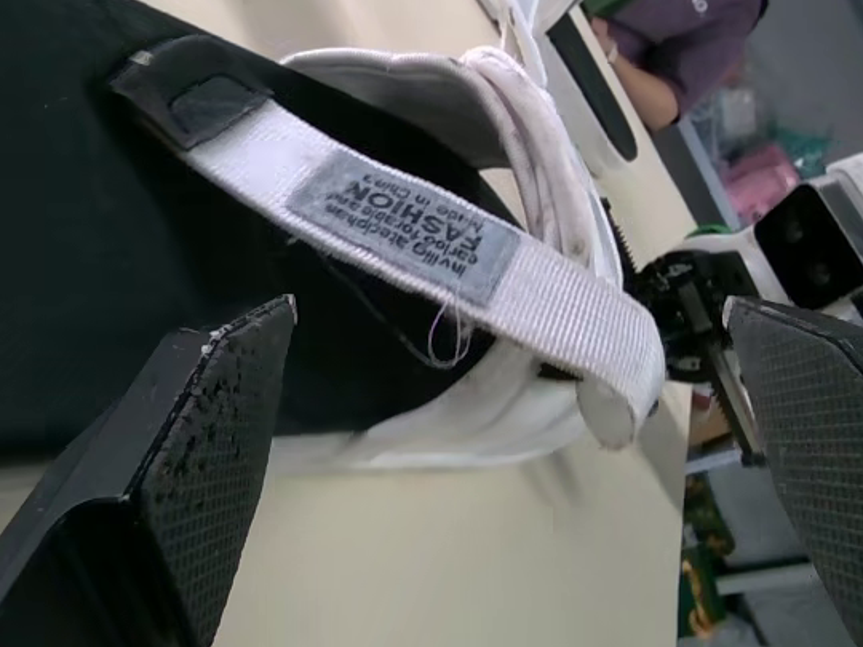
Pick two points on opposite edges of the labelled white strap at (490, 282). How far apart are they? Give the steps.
Real size ≈ 9.5 cm
Edges: (231, 126), (661, 385)
Size in the image = √((661 - 231)² + (385 - 126)²) = 502 px
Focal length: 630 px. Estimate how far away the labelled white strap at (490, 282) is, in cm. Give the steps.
Distance from the camera = focal length × real size / size in the image = 630 × 9.5 / 502 = 11.9 cm
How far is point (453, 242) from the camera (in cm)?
11.4
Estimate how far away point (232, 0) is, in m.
0.189
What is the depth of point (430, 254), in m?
0.112
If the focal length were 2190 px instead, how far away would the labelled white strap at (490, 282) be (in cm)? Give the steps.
Distance from the camera = focal length × real size / size in the image = 2190 × 9.5 / 502 = 41.4 cm
